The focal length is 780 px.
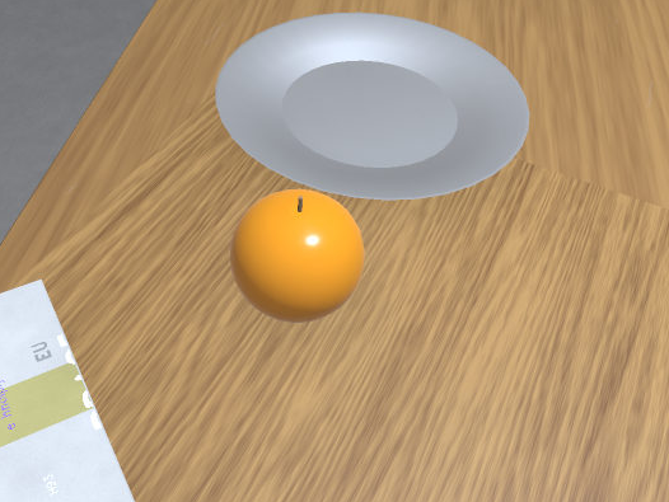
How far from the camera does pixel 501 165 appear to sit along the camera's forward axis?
543 millimetres

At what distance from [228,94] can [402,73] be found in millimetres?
152

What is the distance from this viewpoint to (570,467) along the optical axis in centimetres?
41.4

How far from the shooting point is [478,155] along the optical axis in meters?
0.56

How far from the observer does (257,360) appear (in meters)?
0.44

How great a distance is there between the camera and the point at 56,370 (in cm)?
36.0

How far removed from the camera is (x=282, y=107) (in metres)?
0.60

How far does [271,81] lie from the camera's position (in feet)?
2.01

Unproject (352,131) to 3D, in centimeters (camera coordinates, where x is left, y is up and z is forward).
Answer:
(-1.4, 9.0, 58.3)

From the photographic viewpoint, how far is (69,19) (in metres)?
2.10

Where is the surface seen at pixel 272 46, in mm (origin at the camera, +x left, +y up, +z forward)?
(51, 169, 634)

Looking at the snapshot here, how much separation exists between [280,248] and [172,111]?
0.761ft

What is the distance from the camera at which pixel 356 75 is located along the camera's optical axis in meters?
0.63

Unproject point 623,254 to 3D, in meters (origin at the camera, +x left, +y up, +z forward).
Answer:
(-0.190, -0.002, 0.521)
